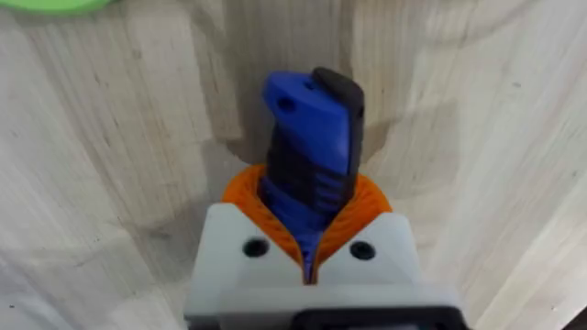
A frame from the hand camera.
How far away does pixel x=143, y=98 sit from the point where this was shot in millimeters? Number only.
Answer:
167
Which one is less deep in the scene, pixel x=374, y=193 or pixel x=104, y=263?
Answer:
pixel x=374, y=193
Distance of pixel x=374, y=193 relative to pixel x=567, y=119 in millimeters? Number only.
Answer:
140
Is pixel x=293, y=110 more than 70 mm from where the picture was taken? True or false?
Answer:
true
